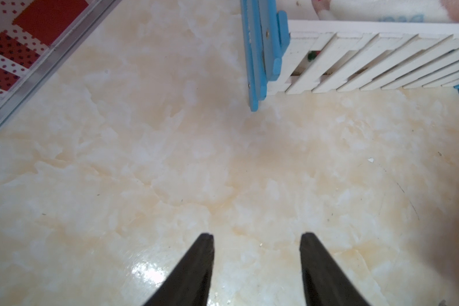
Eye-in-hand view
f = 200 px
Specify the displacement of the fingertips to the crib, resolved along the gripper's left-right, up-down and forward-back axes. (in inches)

3.6 in right, then 2.8 in up, then 4.1 in forward.

